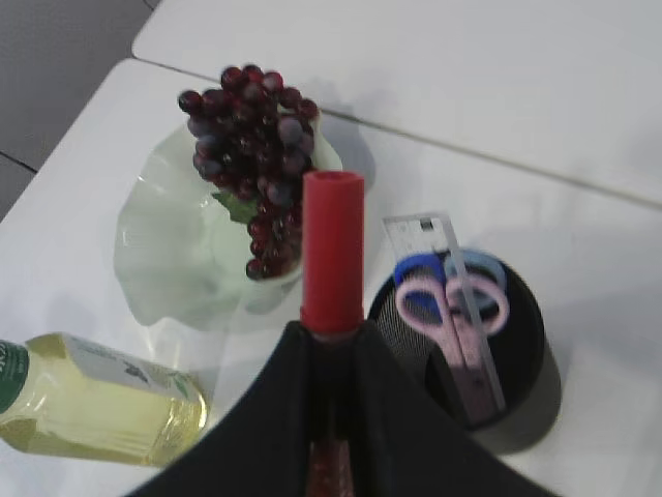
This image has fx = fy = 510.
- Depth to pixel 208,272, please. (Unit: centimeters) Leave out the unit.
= 46.1
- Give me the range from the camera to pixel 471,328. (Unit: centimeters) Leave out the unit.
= 23.9
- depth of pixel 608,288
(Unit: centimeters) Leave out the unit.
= 30.7
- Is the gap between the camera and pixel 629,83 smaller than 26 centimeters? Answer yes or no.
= no
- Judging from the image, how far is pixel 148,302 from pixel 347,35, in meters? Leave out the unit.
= 0.324
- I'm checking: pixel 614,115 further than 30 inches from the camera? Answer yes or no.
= no
